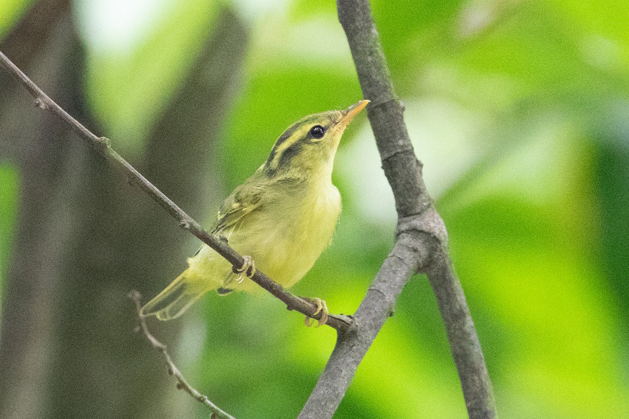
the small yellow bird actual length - 3.9 inches
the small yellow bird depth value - 12.5 inches
